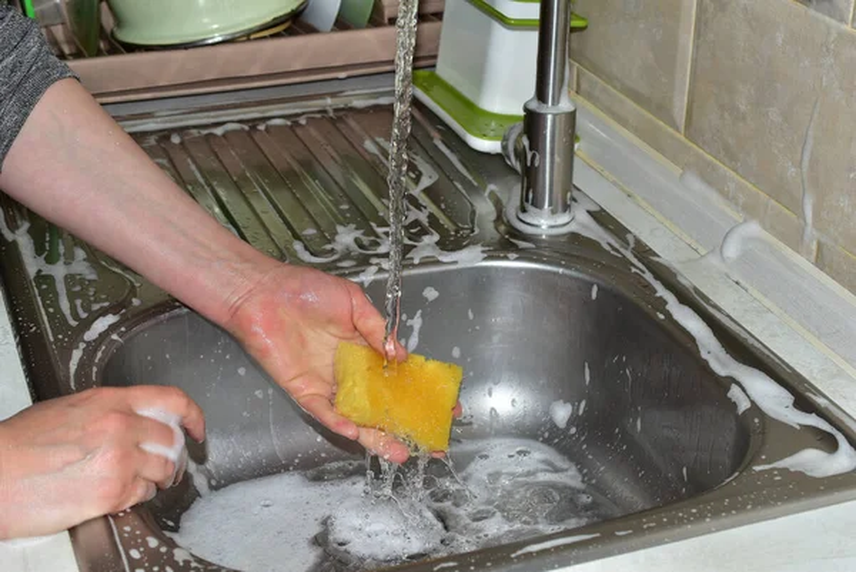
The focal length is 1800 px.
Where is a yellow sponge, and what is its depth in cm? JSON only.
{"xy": [398, 395], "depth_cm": 122.9}
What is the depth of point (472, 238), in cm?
137.5
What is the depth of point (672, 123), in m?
1.39
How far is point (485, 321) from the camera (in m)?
1.37
